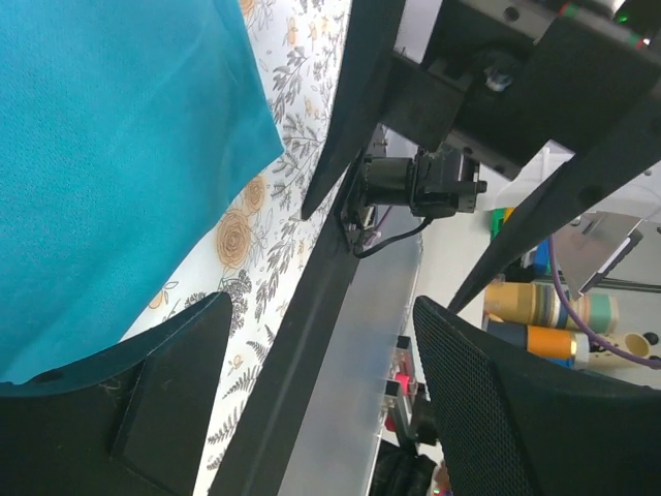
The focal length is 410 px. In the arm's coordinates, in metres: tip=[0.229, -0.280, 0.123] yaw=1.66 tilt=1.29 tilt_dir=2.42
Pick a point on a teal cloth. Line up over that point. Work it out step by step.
Teal cloth: pixel (136, 123)
Going straight down, the gripper lands at: (141, 280)
Offset right in the image ≈ 0.004 m
Offset up in the image ≈ 0.069 m
Image right, in the arm's axes = (cos(yaw), sin(yaw)) = (cos(1.66), sin(1.66)) = (-0.089, 0.996)
Image up, in the arm's axes = (-sin(yaw), cos(yaw)) = (-0.996, -0.089)
Move = offset right · image right + offset up · image up = 0.004 · (-0.089, 0.996) + 0.069 · (-0.996, -0.089) = (-0.069, -0.002) m
Goal = tip + move = (0.229, -0.280) + (-0.069, -0.002) = (0.160, -0.282) m
Length of the move = √((-0.069)² + (-0.002)²) = 0.069 m
Lined up to begin with (within 0.02 m)? 0.069 ≥ 0.02, so no
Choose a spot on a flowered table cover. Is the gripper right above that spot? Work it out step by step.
Flowered table cover: pixel (253, 257)
Going straight down, the gripper lands at: (141, 280)
Offset right in the image ≈ 0.130 m
Offset up in the image ≈ -0.011 m, ignoring height (the point only appears above the landing spot because of the viewpoint)
Image right, in the arm's axes = (cos(yaw), sin(yaw)) = (cos(1.66), sin(1.66)) = (-0.089, 0.996)
Image up, in the arm's axes = (-sin(yaw), cos(yaw)) = (-0.996, -0.089)
Move = offset right · image right + offset up · image up = 0.130 · (-0.089, 0.996) + (-0.011) · (-0.996, -0.089) = (-0.001, 0.130) m
Goal = tip + move = (0.229, -0.280) + (-0.001, 0.130) = (0.228, -0.150) m
Length of the move = √((-0.001)² + 0.130²) = 0.130 m
Lined up (within 0.02 m)? 0.130 ≥ 0.02, so no
